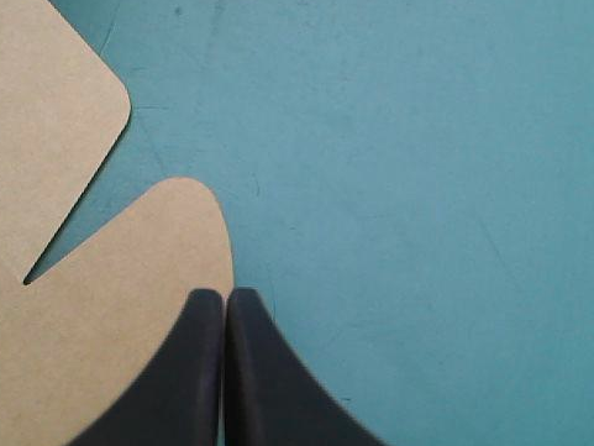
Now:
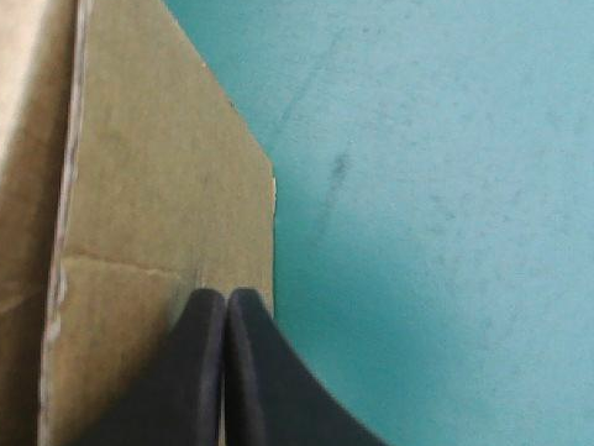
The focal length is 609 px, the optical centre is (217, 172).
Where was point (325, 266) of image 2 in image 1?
[224, 39]
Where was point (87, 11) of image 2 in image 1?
out of view
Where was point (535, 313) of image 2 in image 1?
[373, 51]
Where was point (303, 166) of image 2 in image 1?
out of view
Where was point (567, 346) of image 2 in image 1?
[396, 70]
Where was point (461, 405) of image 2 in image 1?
[332, 122]
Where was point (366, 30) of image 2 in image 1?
out of view
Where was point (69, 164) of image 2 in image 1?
out of view
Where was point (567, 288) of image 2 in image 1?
[392, 32]
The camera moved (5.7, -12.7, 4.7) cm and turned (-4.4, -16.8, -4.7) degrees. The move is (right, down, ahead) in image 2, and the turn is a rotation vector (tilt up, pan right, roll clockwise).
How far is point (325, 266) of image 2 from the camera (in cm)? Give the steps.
Match in image 1: (224, 39)
Lens distortion: small
With the camera's turn undone = (224, 39) rotated by (4.4, 16.8, 4.7) degrees = (425, -11)
Disparity in y = -11 - 266 = -277 px
Pixels from centre = -11 - 172 = -183 px
Depth = (focal length * move down - pixels from centre * move ahead) / disparity = (609 * (-12.7) - (-183) * 4.7) / (-277) = (-7734.3 - (-860.1)) / (-277) = -6874.2 / (-277) = 24.8 cm
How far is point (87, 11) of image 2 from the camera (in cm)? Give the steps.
Match in image 1: out of view, so can't triangulate
Depth ~ 8.8 cm
